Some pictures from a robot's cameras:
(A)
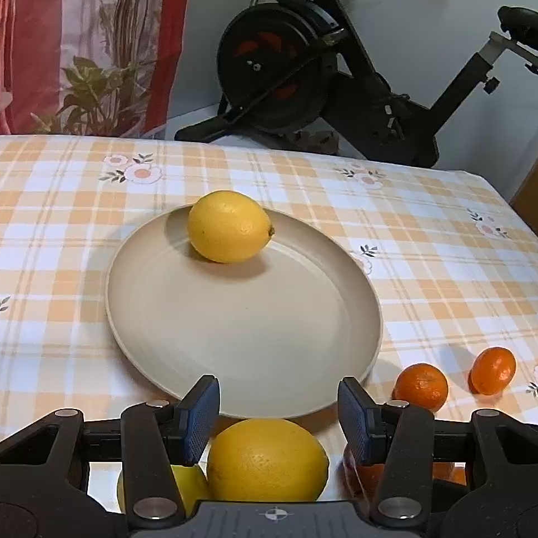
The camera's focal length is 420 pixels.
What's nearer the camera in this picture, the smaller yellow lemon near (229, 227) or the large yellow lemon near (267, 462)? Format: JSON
{"result": "large yellow lemon"}
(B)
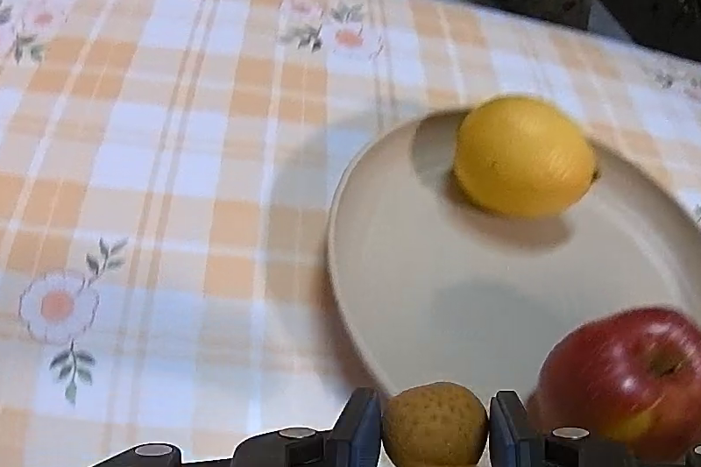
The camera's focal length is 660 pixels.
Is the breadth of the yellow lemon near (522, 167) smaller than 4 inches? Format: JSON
{"result": true}
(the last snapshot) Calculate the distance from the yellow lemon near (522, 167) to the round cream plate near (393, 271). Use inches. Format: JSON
{"result_in": 3}
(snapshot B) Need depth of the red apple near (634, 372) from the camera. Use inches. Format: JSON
{"result_in": 8}
